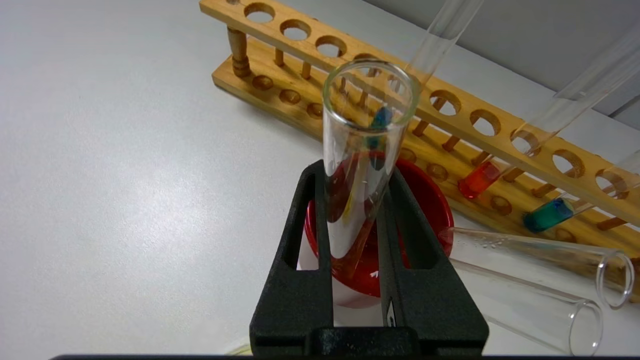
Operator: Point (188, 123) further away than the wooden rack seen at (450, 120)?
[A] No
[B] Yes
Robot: B
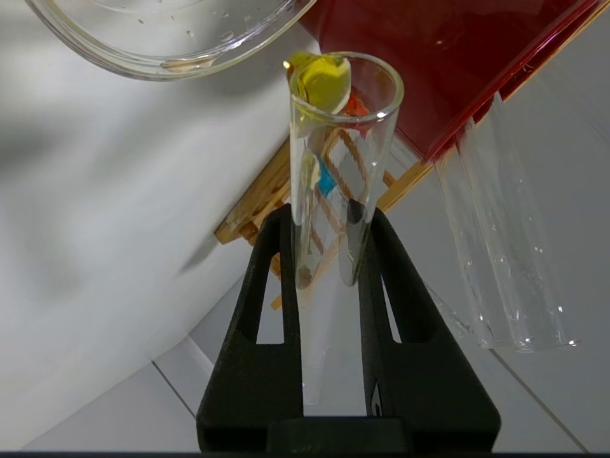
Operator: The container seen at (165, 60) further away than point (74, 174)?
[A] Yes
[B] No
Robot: B
